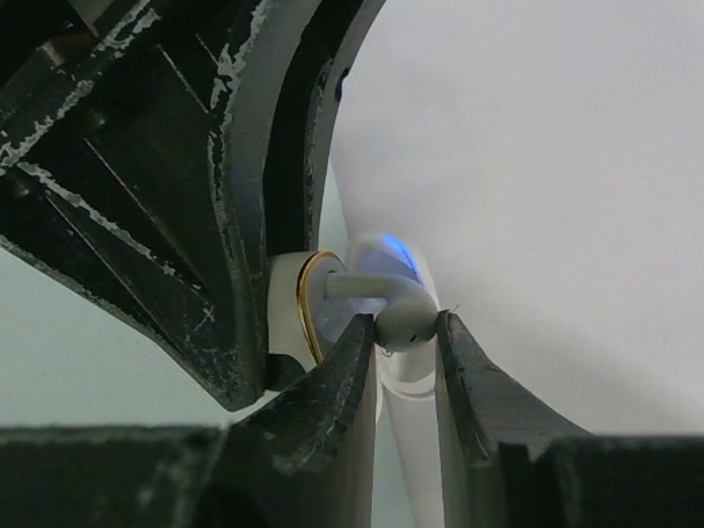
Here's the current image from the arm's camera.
(1) Find the difference in distance from the camera, pixel [693, 224] versus pixel [179, 200]. In meters, please. Digits only.
Solution: 0.375
(2) What's the extra depth of pixel [566, 52] beyond pixel [31, 155] (meters)? Digits only.
Solution: 0.440
(3) Which is the closer of the two, pixel [297, 16] or pixel [457, 45]?
Solution: pixel [297, 16]
(4) Between pixel [457, 45] and pixel [31, 155], what's the distance (meters)? Digits only.
Solution: 0.582
